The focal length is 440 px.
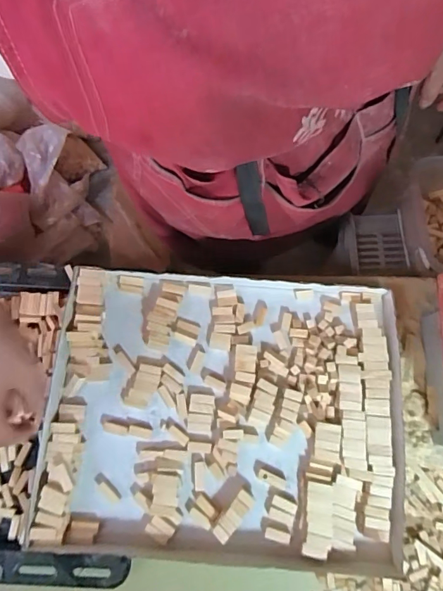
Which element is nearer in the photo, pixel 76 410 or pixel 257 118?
pixel 257 118

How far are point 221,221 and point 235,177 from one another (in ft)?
0.27

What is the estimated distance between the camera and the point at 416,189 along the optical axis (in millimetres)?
601

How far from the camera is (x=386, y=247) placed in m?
0.71

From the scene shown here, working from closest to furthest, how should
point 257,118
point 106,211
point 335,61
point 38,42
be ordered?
point 38,42 < point 335,61 < point 257,118 < point 106,211

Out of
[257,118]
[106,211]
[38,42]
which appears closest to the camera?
[38,42]

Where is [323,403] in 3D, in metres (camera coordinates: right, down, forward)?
(0.122, 0.125, 0.527)

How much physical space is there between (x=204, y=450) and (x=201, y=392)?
63 millimetres

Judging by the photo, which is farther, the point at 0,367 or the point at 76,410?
the point at 76,410

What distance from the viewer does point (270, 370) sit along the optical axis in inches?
21.22

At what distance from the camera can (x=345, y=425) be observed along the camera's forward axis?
0.52m

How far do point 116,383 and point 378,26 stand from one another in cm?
46.0

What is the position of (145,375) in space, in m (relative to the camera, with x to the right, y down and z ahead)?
(-0.087, 0.090, 0.536)

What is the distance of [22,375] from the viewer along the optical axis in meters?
0.41

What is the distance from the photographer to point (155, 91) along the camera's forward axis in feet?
0.73

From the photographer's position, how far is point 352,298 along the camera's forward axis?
54.9 centimetres

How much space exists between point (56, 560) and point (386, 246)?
61.5cm

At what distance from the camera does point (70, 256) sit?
1.19 metres

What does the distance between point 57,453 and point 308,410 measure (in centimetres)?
28.6

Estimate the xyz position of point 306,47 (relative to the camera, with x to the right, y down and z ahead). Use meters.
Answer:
(0.048, -0.139, 0.227)

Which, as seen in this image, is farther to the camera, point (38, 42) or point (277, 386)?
point (277, 386)

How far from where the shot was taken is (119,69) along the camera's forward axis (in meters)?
0.21

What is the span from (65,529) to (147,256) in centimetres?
60.6
